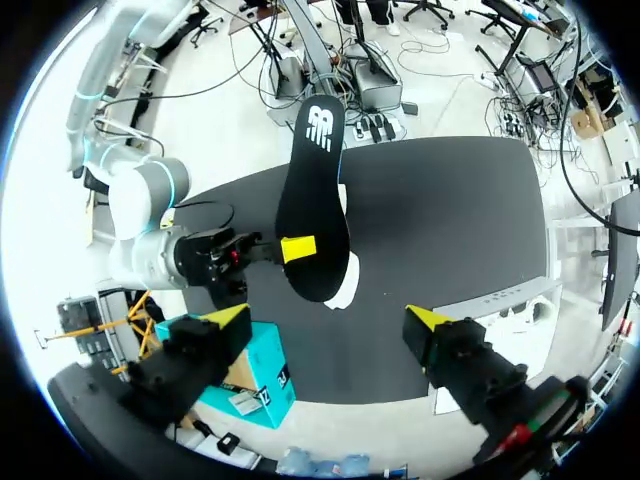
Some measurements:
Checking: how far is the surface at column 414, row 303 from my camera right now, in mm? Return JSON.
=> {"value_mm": 445}
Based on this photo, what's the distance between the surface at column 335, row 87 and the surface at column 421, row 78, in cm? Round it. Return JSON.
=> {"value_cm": 69}
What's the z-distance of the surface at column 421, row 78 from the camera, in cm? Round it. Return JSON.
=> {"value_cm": 110}
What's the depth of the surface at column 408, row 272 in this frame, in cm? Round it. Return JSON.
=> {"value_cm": 45}
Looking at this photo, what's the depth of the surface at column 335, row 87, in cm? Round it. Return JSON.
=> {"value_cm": 106}
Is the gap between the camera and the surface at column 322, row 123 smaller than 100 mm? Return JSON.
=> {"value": false}
